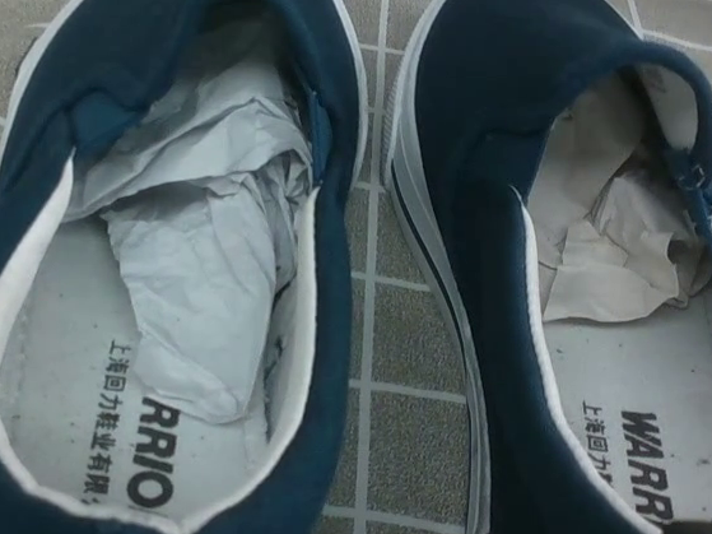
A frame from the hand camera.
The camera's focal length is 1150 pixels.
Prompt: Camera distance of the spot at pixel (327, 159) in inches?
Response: 9.5 inches.

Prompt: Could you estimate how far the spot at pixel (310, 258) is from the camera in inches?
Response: 8.5 inches.

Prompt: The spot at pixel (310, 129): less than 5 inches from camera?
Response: Nope.

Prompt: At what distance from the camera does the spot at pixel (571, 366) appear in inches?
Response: 10.8 inches.

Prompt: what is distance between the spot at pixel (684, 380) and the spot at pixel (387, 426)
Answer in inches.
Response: 2.7 inches.

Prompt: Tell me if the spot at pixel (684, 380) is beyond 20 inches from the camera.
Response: Nope.

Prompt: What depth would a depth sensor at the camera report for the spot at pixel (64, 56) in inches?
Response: 10.7 inches.

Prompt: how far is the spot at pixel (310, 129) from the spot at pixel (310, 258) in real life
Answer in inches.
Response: 1.6 inches.

